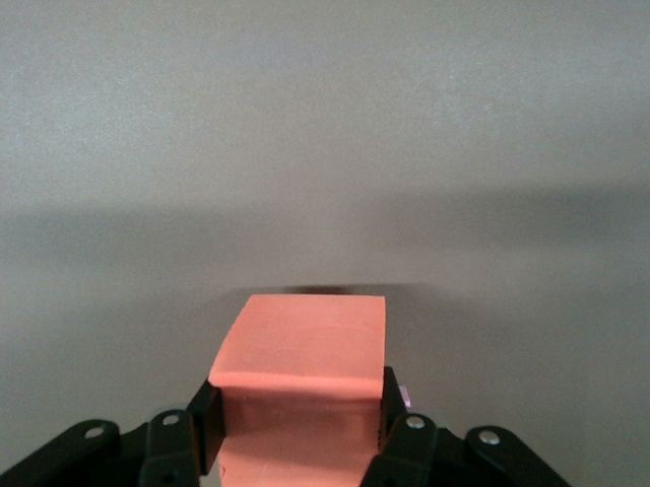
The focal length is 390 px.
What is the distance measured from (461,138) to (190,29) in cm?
14.0

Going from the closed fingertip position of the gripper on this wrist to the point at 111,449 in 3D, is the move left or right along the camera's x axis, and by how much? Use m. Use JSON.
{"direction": "left", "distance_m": 0.048}

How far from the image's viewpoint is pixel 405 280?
21.1 centimetres

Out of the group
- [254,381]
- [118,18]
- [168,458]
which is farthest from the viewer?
[118,18]

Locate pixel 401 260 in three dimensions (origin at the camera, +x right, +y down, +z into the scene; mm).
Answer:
(39, 7, 209)

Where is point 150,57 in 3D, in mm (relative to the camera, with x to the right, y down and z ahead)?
(-85, -91, 186)

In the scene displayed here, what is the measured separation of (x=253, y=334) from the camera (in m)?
0.155

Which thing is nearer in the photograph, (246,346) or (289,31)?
(246,346)

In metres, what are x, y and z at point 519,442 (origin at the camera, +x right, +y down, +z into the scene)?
(0.052, 0.053, 0.106)

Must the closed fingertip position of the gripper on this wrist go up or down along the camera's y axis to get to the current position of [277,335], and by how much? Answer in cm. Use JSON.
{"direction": "up", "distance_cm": 2.8}

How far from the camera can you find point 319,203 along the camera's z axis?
0.663ft

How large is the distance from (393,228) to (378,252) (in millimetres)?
15

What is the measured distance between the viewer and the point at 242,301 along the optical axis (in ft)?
0.700

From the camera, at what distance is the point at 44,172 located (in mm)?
197

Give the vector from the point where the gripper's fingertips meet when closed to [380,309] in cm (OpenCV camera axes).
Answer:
(3.3, -3.5, 0.8)

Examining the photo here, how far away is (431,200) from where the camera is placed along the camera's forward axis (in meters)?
0.202

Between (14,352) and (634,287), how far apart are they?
34.5 cm

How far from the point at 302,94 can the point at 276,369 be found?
0.423 feet

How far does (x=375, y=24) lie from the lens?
0.184 meters

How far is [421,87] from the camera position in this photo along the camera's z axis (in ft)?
0.625

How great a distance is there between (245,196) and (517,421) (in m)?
0.203

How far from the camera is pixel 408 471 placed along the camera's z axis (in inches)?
3.42

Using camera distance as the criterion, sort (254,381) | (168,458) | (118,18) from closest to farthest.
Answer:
(168,458)
(254,381)
(118,18)

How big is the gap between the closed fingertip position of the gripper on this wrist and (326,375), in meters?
0.039

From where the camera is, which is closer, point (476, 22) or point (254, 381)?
point (254, 381)

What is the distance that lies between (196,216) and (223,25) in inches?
3.64
